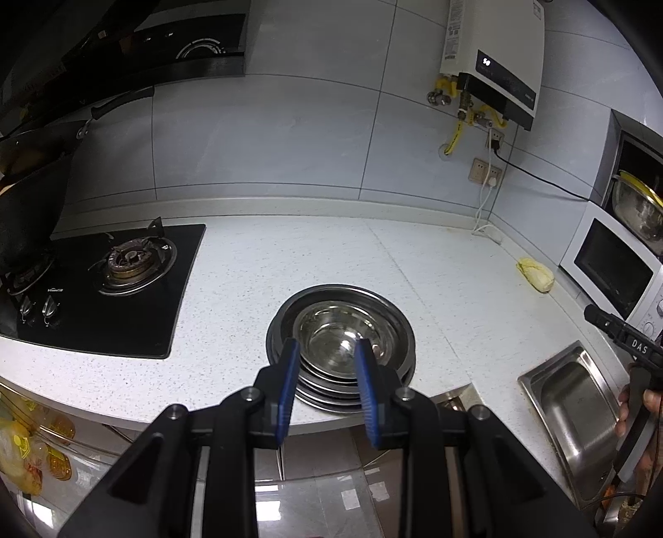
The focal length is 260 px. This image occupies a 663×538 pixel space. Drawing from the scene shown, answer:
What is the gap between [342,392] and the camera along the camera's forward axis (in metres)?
0.259

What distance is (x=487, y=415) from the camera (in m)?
0.062

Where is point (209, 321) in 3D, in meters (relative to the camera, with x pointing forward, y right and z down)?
(0.361, -0.181, 0.065)

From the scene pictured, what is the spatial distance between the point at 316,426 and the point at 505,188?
3.334 feet

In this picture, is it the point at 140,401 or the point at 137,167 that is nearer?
the point at 140,401

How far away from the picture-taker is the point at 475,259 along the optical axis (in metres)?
0.679

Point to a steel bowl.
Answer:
[338,337]

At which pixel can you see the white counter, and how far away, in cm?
(289,257), 53.4 cm

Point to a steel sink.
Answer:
(576, 406)

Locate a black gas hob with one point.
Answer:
(103,285)

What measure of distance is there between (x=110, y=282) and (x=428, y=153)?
88.2 cm

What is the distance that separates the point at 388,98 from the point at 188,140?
0.533 m

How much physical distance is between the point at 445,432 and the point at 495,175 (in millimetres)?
1018

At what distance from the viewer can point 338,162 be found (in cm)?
64.8

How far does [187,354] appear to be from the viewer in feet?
1.003

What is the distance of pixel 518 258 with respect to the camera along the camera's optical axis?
740 mm

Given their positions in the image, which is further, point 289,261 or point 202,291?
point 289,261

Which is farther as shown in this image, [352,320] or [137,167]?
[137,167]

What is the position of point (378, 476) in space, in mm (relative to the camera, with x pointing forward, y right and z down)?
(796, 211, 802)

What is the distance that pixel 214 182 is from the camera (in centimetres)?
59.9

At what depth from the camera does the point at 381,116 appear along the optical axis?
579mm
